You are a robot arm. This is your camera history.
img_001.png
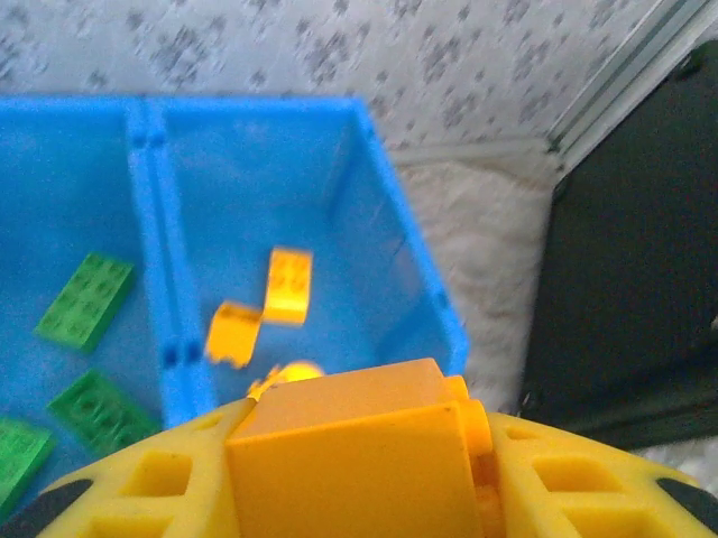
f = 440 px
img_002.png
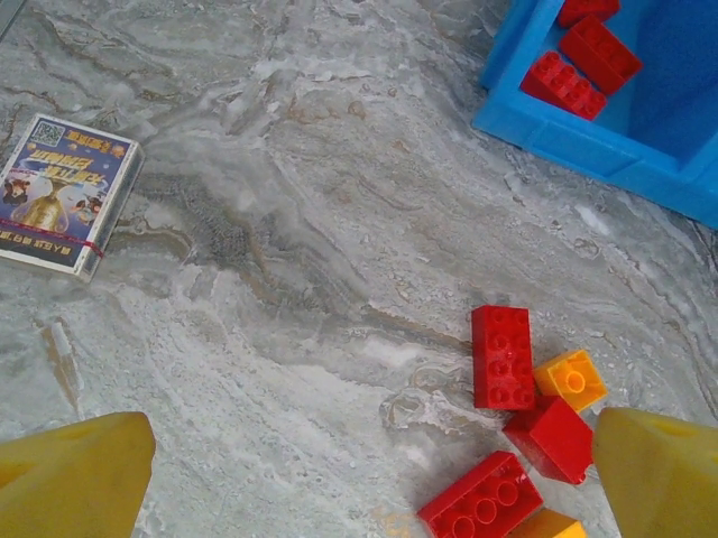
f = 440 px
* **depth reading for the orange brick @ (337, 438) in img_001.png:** 3 in
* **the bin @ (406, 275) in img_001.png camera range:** 12 in
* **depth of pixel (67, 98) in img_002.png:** 11 in
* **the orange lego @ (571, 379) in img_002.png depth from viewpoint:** 11 in
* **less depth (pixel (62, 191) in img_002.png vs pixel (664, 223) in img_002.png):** pixel (62, 191) in img_002.png
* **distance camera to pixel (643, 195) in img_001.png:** 13 in
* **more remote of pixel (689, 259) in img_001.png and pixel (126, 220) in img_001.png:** pixel (126, 220) in img_001.png
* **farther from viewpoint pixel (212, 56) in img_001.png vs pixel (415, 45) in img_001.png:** pixel (415, 45) in img_001.png
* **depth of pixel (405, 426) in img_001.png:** 3 in
